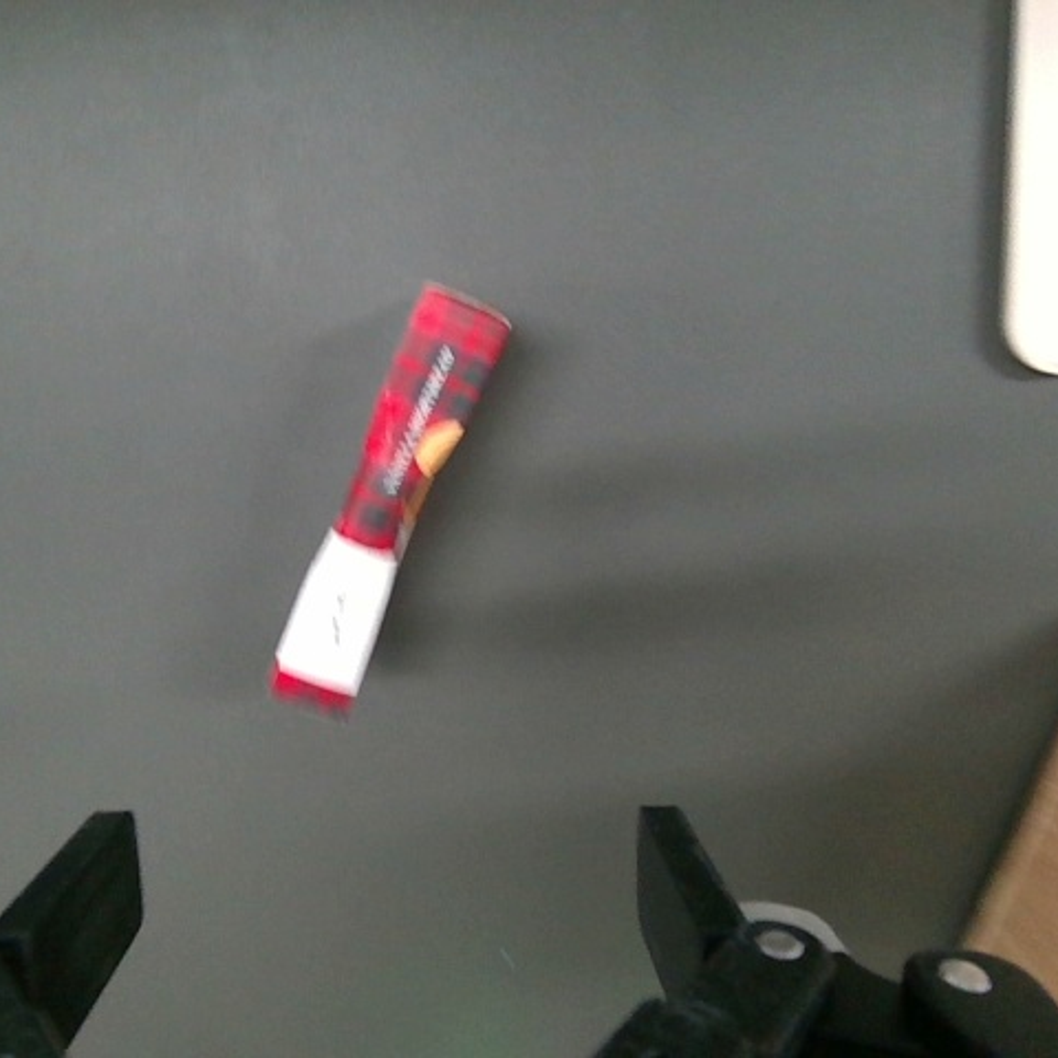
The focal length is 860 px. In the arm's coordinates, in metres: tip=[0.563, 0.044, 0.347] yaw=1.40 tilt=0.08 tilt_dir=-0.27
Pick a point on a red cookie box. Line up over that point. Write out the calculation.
Red cookie box: at (395, 525)
Where the gripper would land: (420, 517)
Error right in the image ≈ -0.011 m
Error up in the image ≈ 0.000 m
Image right, in the arm's axes = (cos(yaw), sin(yaw)) = (cos(1.40), sin(1.40)) = (0.170, 0.985)
Image up, in the arm's axes = (-sin(yaw), cos(yaw)) = (-0.985, 0.170)
Move = error right × image right + error up × image up = -0.011 × (0.170, 0.985) + 0.000 × (-0.985, 0.170) = (-0.002, -0.011) m
New position = tip + move = (0.563, 0.044) + (-0.002, -0.011) = (0.561, 0.033) m
Length of the move = √((-0.002)² + (-0.011)²) = 0.011 m
Already lined up (within 0.02 m)? 0.011 < 0.02, so yes
